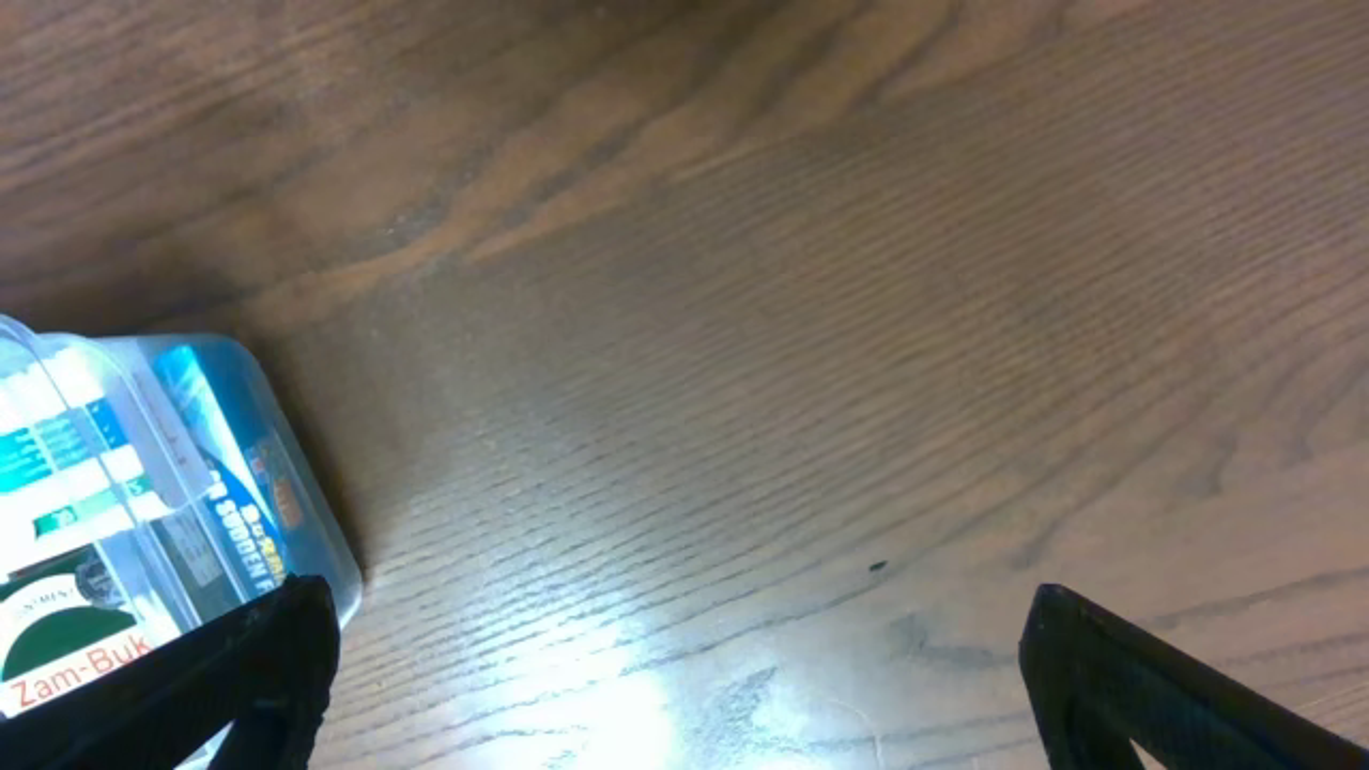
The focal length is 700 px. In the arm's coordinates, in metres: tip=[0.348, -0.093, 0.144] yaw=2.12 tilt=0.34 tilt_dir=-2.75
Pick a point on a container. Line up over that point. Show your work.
Container: at (163, 510)
Going straight down, the gripper lands at: (657, 437)
Error right in the picture: about -0.141 m
Error up in the picture: about -0.012 m
Picture right, in the arm's axes = (cos(yaw), sin(yaw)) = (cos(2.12), sin(2.12)) = (-0.522, 0.853)
Picture up, in the arm's axes = (-sin(yaw), cos(yaw)) = (-0.853, -0.522)
Move = error right * picture right + error up * picture up = -0.141 * (-0.522, 0.853) + (-0.012) * (-0.853, -0.522) = (0.084, -0.114) m
Target = tip + move = (0.348, -0.093) + (0.084, -0.114) = (0.432, -0.207) m
Distance to move = sqrt(0.084^2 + (-0.114)^2) = 0.142 m
Lined up before moving (within 0.02 m)? 0.142 >= 0.02, so no
